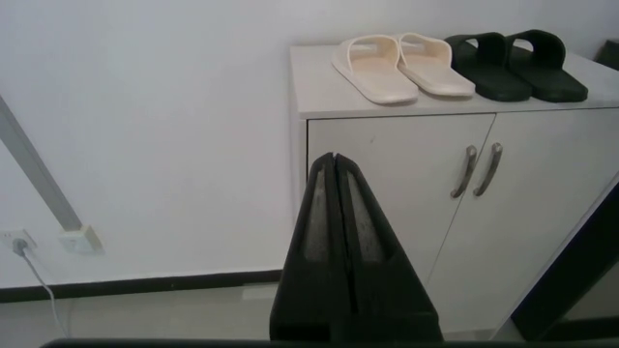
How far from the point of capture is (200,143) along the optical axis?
0.623 meters

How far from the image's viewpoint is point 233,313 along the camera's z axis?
2.791 feet

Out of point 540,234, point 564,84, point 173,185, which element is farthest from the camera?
point 173,185

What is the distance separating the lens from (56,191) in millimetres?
648

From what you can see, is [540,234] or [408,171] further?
[540,234]

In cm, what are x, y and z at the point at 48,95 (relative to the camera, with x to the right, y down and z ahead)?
(-44.2, -13.9, 53.7)

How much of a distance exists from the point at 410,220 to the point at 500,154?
14.5cm

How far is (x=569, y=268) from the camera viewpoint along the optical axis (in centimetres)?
65.4

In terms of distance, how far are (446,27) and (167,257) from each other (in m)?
0.807

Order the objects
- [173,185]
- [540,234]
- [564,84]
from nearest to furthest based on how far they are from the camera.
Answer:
[564,84] → [540,234] → [173,185]

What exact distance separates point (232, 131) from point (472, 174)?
42.3 cm

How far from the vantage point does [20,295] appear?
2.728ft

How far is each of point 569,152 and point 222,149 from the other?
56.1cm

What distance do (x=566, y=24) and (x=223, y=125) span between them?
66.0 centimetres

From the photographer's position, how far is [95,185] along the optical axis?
654 millimetres

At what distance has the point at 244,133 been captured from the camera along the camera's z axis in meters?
0.619

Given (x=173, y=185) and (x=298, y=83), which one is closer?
(x=298, y=83)

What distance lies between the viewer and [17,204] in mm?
664

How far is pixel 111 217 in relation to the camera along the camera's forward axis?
27.95 inches

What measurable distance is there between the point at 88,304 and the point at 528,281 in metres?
1.059

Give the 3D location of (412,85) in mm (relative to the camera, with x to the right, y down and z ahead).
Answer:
(116, -101, 348)

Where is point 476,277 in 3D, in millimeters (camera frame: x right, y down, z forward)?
(310, 186, 573)

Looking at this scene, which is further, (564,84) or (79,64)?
(79,64)
